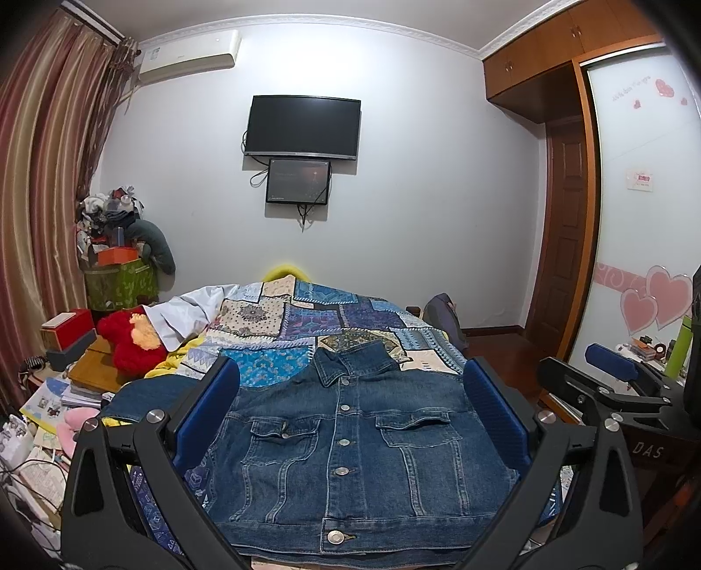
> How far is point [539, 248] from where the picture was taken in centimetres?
It's 204 centimetres away.
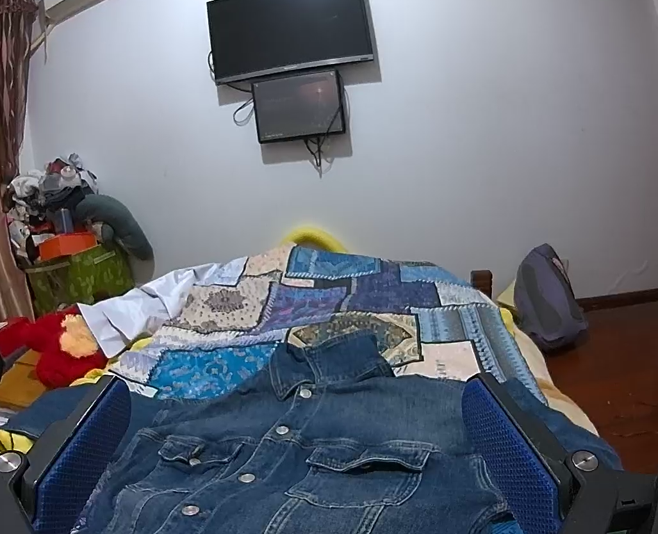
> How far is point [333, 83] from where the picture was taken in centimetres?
It's 159 centimetres away.
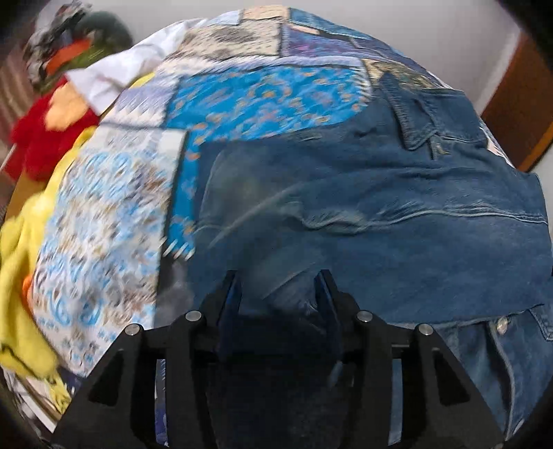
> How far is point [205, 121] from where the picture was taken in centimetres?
It's 22 centimetres away.
